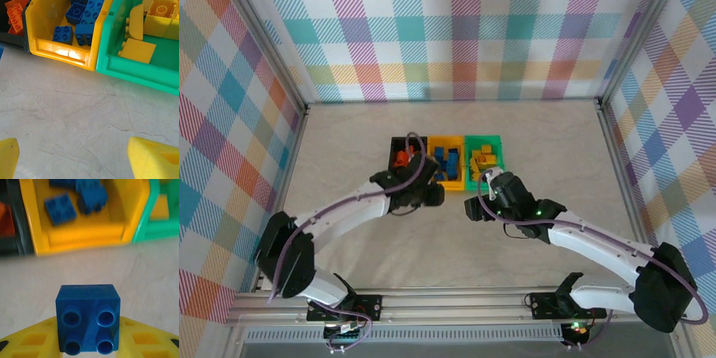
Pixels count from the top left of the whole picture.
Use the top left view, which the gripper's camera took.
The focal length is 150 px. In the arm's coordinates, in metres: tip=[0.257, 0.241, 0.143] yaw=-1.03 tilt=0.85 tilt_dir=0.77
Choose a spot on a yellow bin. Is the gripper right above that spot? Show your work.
Yellow bin: pixel (64, 52)
Going straight down, the gripper lands at: (95, 145)
Error right in the picture ~ -0.032 m
Error up in the picture ~ 0.133 m
Picture right, in the arm's axes = (cos(yaw), sin(yaw)) = (cos(-1.03), sin(-1.03)) = (0.515, -0.857)
Picture up, in the arm's axes = (-sin(yaw), cos(yaw)) = (0.857, 0.515)
Move = error right * picture right + error up * picture up = -0.032 * (0.515, -0.857) + 0.133 * (0.857, 0.515) = (0.098, 0.096) m
Target = tip + move = (0.257, 0.241) + (0.098, 0.096) = (0.355, 0.337) m
Distance to move = sqrt(0.098**2 + 0.096**2) = 0.137 m
Lined up (within 0.02 m)? 0.137 >= 0.02, so no
